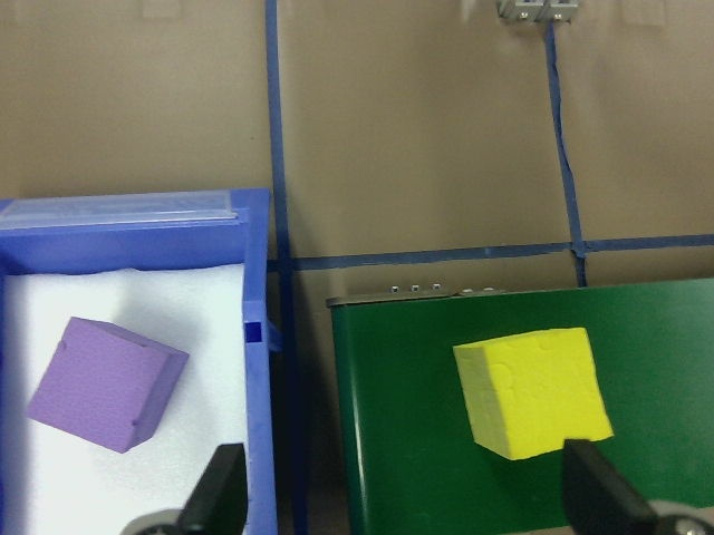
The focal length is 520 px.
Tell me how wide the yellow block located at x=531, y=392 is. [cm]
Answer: 7.8 cm.
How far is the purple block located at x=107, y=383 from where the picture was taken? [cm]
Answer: 30.0 cm.
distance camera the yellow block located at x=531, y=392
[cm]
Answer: 28.6 cm.
